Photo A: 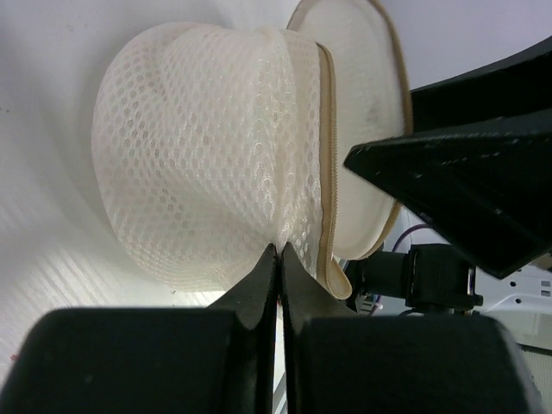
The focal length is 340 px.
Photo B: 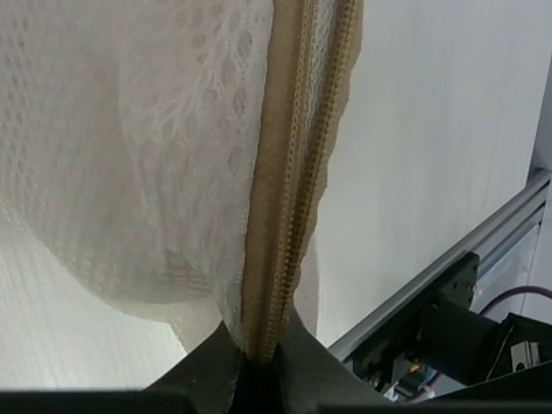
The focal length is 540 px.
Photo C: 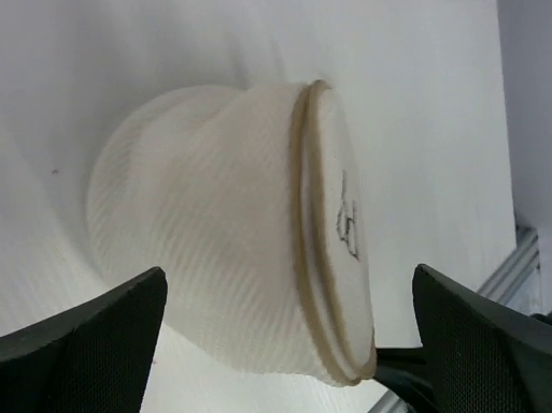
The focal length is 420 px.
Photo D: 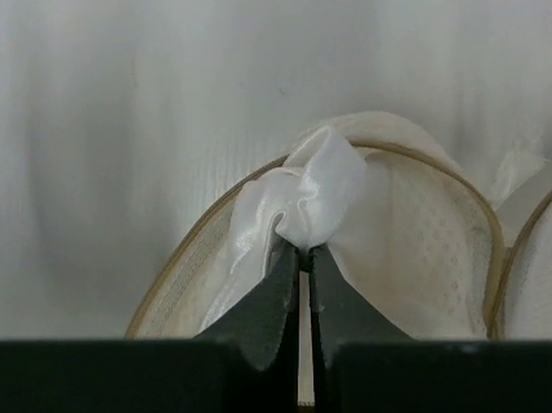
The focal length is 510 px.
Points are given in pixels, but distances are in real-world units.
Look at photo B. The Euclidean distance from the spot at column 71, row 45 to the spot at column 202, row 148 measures 0.06 m.
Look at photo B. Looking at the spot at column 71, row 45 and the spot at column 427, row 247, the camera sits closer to the spot at column 71, row 45.
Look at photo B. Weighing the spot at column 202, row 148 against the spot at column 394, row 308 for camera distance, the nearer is the spot at column 202, row 148.
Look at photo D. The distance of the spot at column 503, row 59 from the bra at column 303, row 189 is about 0.12 m.
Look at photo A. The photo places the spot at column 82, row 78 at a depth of 0.15 m.
